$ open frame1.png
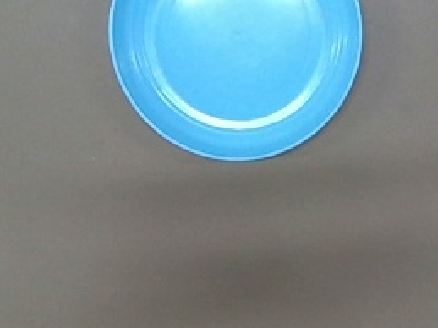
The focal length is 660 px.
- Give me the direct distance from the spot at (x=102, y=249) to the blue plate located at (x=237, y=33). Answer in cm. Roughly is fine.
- 22 cm
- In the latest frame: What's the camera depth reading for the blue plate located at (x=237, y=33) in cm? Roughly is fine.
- 53 cm
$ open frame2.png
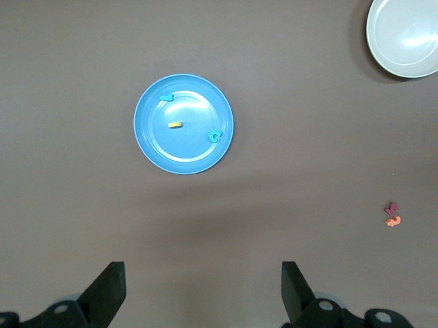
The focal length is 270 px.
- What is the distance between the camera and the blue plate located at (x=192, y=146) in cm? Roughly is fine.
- 55 cm
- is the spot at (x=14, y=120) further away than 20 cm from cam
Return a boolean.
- true
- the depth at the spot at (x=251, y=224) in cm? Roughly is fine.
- 58 cm
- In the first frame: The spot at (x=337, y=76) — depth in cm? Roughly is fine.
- 52 cm
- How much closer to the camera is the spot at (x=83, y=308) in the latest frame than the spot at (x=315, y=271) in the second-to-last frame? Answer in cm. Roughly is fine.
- 45 cm
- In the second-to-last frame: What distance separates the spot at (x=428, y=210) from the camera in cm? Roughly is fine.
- 55 cm
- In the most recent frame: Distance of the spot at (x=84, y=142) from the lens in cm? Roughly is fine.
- 55 cm
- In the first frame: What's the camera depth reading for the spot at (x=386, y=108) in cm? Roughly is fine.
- 53 cm
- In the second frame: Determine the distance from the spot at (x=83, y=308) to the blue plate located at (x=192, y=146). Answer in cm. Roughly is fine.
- 45 cm
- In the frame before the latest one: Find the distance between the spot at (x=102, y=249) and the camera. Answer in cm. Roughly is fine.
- 58 cm
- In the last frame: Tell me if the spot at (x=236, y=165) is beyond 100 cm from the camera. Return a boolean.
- false
